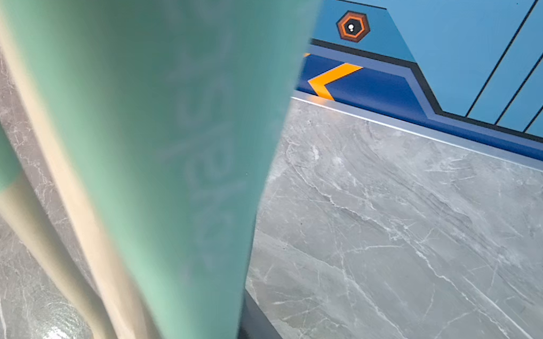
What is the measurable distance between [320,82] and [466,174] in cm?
24.3

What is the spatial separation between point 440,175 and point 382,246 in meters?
0.148

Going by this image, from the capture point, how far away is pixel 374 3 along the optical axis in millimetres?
516

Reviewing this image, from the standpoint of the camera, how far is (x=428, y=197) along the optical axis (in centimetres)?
50.6

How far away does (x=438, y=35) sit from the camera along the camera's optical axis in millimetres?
524

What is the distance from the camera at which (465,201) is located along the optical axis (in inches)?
20.02

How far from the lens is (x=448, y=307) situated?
41.6 cm

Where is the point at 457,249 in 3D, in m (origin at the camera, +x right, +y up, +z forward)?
(0.206, -0.082, 0.462)

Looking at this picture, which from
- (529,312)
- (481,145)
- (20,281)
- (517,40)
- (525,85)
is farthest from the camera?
(481,145)

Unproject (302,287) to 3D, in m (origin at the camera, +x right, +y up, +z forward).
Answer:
(0.028, -0.116, 0.403)

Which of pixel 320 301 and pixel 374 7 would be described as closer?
pixel 320 301

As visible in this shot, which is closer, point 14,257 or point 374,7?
point 14,257

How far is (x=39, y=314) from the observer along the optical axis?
0.342 metres

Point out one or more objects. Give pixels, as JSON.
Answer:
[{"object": "mint-handled utensil", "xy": [163, 108]}]

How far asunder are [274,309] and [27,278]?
26.9 centimetres

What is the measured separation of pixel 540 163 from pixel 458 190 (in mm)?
140

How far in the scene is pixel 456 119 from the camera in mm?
598

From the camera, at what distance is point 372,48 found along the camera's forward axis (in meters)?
0.561
